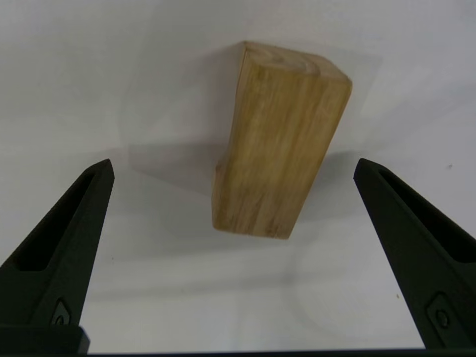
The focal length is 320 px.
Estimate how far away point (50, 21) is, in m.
0.107
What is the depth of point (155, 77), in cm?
11.7
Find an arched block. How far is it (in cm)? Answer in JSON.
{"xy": [280, 144], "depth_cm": 9.8}
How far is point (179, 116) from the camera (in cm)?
12.5
